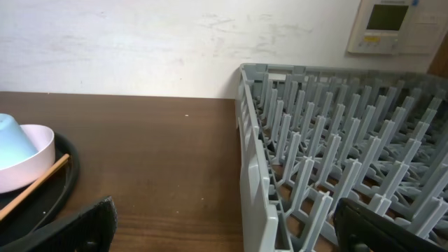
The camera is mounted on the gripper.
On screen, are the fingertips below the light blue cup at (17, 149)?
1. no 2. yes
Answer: 2
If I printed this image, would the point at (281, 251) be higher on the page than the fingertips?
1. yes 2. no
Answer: 2
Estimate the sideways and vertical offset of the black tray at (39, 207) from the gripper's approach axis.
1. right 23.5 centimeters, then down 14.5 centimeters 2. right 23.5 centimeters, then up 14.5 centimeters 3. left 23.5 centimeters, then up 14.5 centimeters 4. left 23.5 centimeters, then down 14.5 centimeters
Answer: 4
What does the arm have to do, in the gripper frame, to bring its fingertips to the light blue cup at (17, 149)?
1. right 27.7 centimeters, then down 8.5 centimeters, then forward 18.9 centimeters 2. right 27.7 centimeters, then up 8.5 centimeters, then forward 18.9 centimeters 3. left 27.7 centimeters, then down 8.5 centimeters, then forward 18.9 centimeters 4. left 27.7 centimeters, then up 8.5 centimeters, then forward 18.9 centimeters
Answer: 3
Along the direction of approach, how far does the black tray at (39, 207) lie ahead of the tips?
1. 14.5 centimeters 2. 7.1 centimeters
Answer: 1
